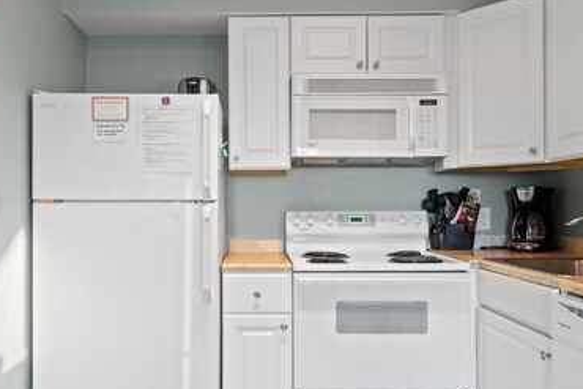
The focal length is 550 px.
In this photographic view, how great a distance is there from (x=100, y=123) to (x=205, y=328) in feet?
3.13

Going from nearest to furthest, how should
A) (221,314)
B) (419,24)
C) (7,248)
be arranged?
(7,248), (221,314), (419,24)

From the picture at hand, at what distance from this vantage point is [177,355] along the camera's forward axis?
7.39ft

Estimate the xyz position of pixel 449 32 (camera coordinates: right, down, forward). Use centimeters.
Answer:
(79, -81, 286)

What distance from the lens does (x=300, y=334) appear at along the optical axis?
2.42 m

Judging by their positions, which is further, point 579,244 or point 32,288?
point 579,244

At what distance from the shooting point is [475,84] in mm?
2758

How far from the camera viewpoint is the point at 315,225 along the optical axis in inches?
118

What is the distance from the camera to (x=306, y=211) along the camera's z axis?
3.07 m

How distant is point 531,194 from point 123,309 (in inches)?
81.2

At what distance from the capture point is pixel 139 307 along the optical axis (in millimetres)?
2243

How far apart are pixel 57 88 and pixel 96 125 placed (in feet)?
1.80

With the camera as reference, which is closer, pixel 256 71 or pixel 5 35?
pixel 5 35

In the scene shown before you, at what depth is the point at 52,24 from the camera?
2578 mm

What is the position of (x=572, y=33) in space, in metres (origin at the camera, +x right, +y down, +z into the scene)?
(1.13, -0.65, 2.33)

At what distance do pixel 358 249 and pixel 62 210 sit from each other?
1.54 meters

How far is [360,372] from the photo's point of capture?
2.42 meters

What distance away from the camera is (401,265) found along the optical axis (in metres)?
2.46

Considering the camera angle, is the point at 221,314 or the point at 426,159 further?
the point at 426,159

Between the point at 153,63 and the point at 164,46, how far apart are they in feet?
0.38

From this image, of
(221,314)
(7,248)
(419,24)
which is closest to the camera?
(7,248)

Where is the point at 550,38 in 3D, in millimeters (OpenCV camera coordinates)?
(1118, -675, 2499)

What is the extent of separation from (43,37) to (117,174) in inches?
30.8
